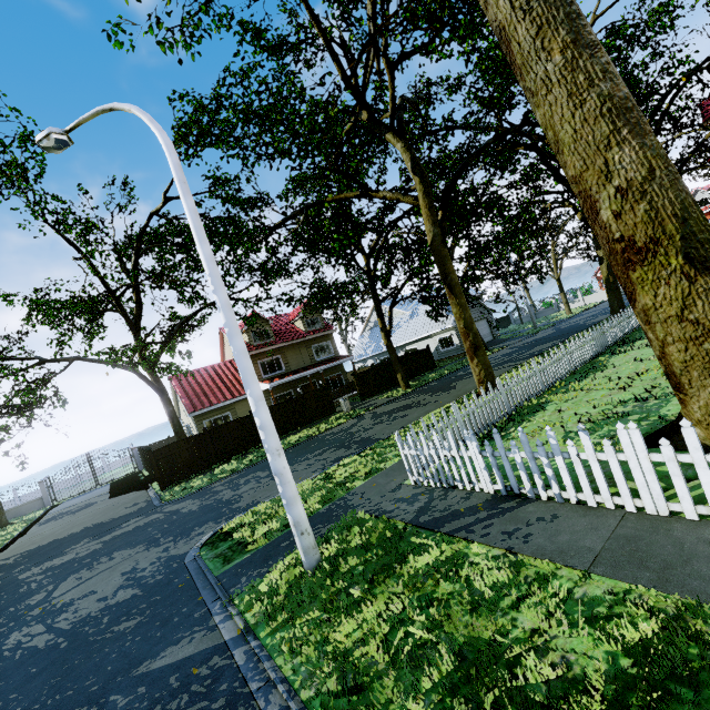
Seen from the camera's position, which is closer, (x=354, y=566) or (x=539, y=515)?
(x=539, y=515)

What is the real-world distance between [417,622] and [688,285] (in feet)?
16.9

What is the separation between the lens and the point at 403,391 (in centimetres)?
2458

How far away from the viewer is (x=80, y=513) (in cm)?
2131

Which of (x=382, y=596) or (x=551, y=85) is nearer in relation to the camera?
(x=382, y=596)

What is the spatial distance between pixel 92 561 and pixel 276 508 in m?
6.35

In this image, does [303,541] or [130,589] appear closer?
[303,541]

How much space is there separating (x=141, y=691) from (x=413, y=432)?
19.1 feet

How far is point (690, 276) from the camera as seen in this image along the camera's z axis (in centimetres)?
438

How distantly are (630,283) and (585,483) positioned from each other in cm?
280

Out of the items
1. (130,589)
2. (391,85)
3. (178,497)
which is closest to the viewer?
(130,589)

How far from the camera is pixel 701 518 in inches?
151

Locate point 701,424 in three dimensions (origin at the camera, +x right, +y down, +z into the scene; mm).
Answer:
(4646, 929, 4758)

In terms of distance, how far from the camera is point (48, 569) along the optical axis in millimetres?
11391

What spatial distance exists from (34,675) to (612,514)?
29.1 ft

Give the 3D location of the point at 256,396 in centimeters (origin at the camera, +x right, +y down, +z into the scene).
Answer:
(-157, 67, 568)

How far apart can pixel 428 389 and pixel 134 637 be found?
17.7m

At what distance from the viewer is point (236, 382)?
28.3 meters

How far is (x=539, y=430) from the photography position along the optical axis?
7898 mm

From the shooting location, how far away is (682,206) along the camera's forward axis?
173 inches

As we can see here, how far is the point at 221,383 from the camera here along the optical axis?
2803 cm

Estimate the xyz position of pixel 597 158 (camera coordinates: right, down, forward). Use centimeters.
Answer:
(320, -260, 468)

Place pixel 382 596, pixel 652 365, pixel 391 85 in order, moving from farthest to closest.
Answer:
pixel 391 85 → pixel 652 365 → pixel 382 596
